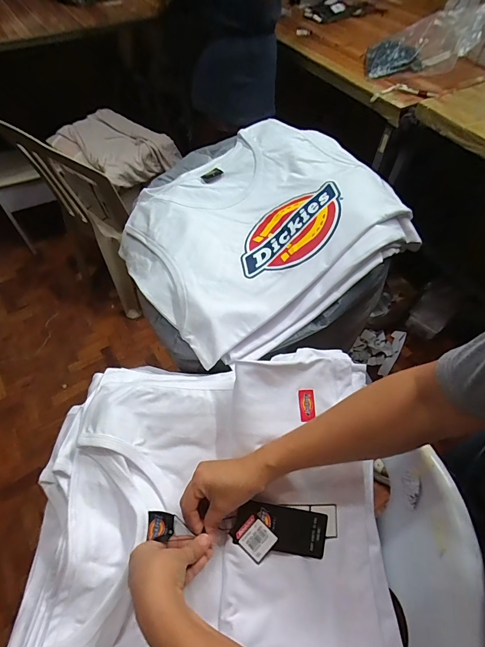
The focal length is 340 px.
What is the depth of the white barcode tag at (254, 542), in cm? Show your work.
Endpoints: (241, 525), (269, 551)
Actual size ~ 4.5 cm
Size in pixels = sqrt((269 - 241)**2 + (551 - 525)**2) = 38 px
Depth = focal length * actual size / size in pixels = 340 * 4.5 / 38 = 40.3 cm
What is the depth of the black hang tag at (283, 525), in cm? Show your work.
Endpoints: (231, 526), (325, 540)
Actual size ~ 11.3 cm
Size in pixels = sqrt((325 - 231)**2 + (540 - 526)**2) = 95 px
Depth = focal length * actual size / size in pixels = 340 * 11.3 / 95 = 40.4 cm
